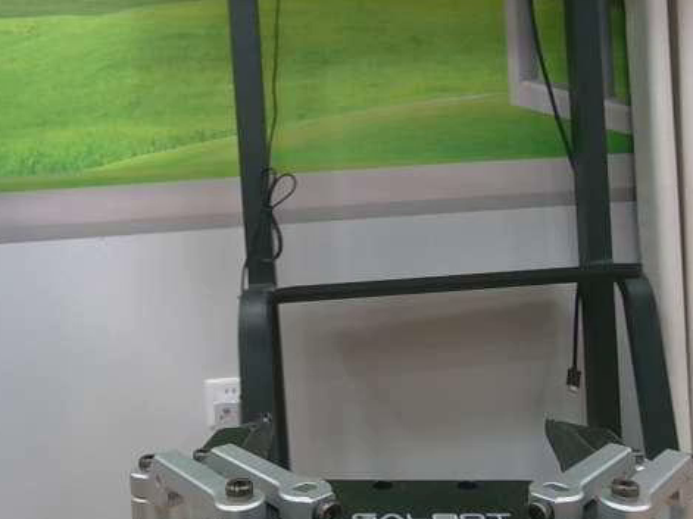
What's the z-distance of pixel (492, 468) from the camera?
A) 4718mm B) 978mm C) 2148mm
B
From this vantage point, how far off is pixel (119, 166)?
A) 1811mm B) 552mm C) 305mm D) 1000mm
D
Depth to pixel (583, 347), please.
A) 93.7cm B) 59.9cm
A
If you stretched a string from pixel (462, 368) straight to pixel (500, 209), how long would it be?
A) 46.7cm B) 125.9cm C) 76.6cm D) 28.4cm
D
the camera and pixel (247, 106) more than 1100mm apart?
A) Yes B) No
B
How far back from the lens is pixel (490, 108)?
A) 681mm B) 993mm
B
